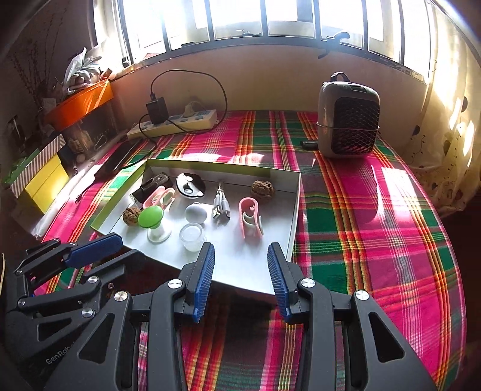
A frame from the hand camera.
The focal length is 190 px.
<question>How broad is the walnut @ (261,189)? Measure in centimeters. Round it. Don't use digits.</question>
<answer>Three centimetres.</answer>
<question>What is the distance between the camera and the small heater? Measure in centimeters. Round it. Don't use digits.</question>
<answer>Twenty-two centimetres.</answer>
